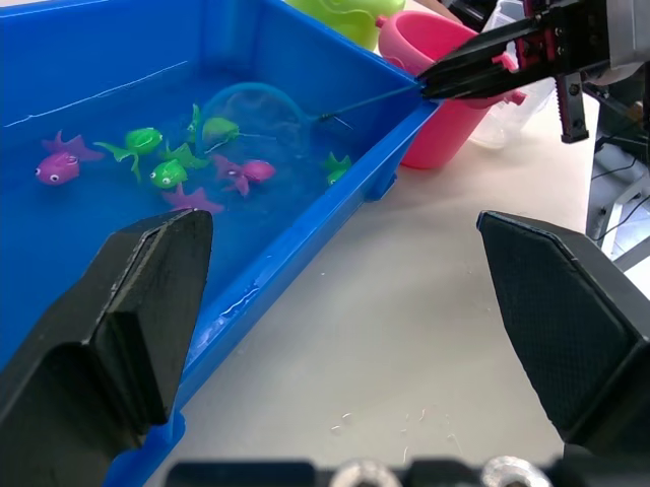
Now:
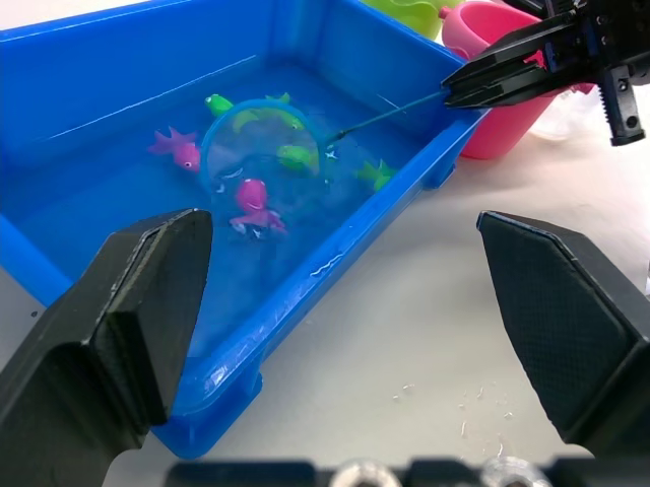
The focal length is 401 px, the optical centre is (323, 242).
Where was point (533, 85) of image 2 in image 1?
moved
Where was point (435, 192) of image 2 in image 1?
[377, 204]
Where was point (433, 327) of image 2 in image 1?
[374, 347]
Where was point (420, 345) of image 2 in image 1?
[361, 368]
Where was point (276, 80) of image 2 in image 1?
[209, 87]
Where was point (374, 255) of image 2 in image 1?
[312, 274]
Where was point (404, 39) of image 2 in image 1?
[341, 47]
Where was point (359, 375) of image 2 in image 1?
[295, 406]
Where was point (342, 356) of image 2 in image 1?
[278, 386]
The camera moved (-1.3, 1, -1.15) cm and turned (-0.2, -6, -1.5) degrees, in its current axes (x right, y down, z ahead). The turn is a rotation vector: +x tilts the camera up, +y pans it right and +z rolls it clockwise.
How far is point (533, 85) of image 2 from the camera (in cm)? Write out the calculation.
Match in image 1: it moved, so can't triangulate
Depth by eye: about 21.1 cm
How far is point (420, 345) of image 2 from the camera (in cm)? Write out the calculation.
Match in image 1: (361, 368)
Lens distortion: small
With the camera's turn undone = (361, 368) rotated by (0.2, 6, 1.5) degrees = (401, 370)
Parallax in y = 370 - 345 = 25 px
Pixels from centre = 370 - 242 = 128 px
Depth = (focal length * move down - pixels from centre * move ahead) / parallax = (401 * 1 - 128 * (-1.15)) / 25 = (401 - (-147.2)) / 25 = 548.2 / 25 = 21.9 cm
